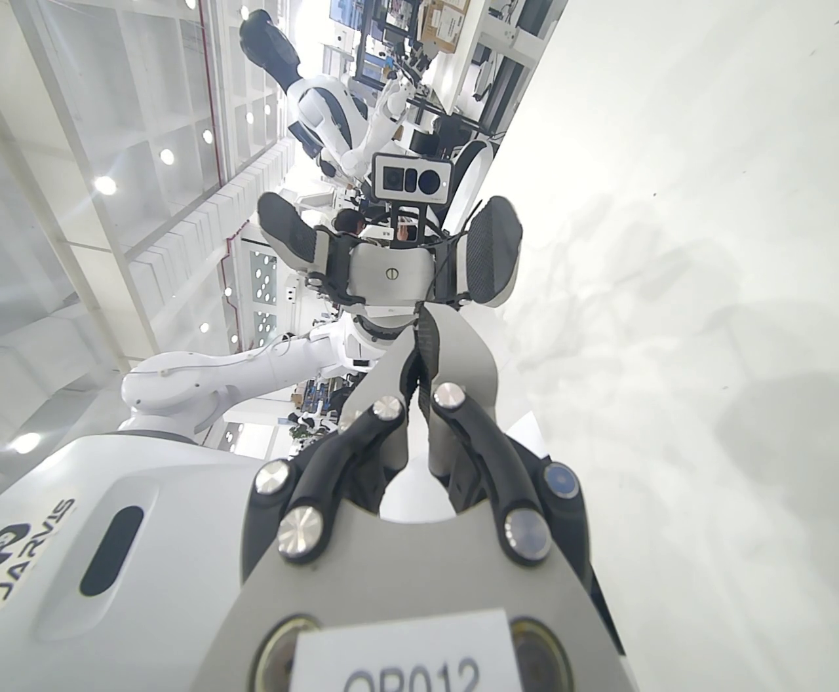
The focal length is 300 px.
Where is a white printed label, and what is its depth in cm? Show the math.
Pixel: (464, 652)
Edges: (295, 650), (513, 650)
Size in pixels = 513 − 295 = 218 px
Actual size ≈ 3.3 cm
Depth = focal length × actual size ÷ size in pixels = 300 × 3.3 ÷ 218 = 4.5 cm
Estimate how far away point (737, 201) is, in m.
0.160
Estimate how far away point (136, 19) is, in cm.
272.8
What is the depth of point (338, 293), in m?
0.209
